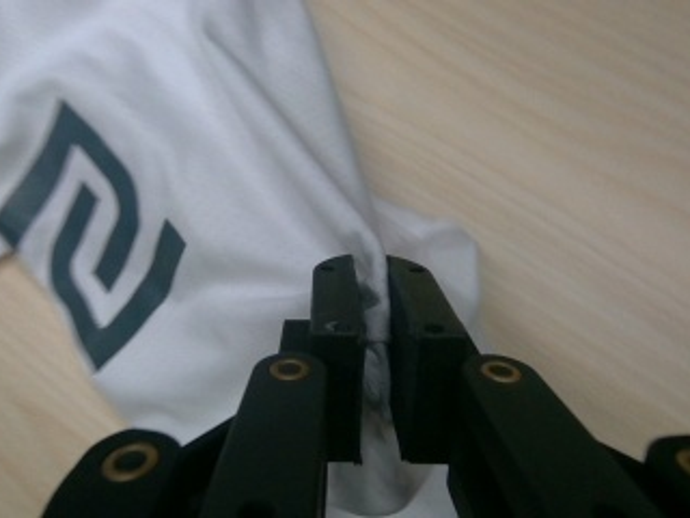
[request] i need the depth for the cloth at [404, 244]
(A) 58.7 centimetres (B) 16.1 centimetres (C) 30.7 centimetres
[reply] B
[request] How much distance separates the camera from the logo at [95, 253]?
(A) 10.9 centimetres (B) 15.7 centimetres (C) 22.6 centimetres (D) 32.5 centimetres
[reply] B
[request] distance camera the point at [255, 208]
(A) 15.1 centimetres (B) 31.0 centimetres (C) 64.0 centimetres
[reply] A
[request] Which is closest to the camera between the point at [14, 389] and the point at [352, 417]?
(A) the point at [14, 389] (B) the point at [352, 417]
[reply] B
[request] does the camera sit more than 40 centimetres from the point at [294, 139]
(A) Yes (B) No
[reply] B
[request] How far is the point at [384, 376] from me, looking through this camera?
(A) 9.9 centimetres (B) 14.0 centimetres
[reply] A
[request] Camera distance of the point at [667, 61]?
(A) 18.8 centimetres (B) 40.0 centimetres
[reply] A
